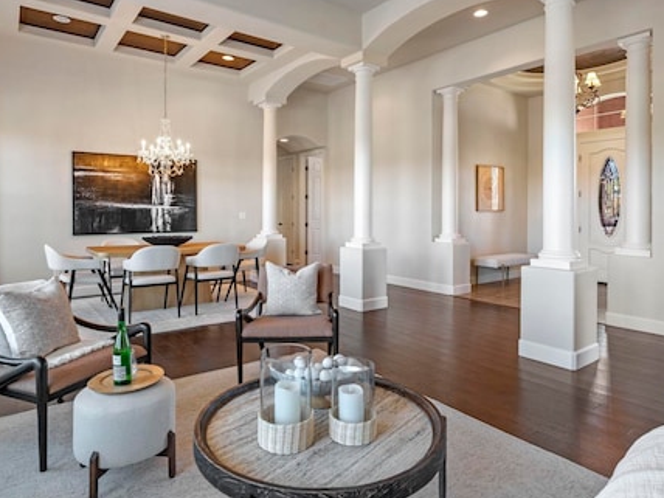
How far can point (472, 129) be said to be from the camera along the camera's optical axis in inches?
307

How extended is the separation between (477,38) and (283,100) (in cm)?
322

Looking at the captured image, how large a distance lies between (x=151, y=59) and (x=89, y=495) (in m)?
6.58

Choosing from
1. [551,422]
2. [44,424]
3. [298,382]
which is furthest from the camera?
[551,422]

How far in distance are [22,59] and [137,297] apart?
146 inches

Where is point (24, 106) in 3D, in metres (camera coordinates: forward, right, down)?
(6.31, -4.21, -1.96)

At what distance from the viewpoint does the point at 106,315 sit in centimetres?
527

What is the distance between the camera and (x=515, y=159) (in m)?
8.47

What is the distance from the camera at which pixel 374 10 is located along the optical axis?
5.25 metres

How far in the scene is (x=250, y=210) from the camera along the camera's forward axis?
8.49 meters

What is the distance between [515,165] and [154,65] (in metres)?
6.43

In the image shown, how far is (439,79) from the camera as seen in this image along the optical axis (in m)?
6.79

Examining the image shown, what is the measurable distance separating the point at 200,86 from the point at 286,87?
4.91 feet

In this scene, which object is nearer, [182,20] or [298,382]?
[298,382]

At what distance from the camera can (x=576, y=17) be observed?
501 cm

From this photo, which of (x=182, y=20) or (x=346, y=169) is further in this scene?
(x=346, y=169)

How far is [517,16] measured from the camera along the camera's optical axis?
17.5ft

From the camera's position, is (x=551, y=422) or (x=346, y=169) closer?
(x=551, y=422)

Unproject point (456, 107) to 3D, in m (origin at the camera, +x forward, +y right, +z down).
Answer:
(7.06, 1.91, -2.17)

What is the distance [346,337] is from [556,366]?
183cm

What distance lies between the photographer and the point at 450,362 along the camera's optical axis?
388cm

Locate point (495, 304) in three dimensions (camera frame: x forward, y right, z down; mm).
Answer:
(6140, 2117, 706)

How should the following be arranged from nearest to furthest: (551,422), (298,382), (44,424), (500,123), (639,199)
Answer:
(298,382), (44,424), (551,422), (639,199), (500,123)
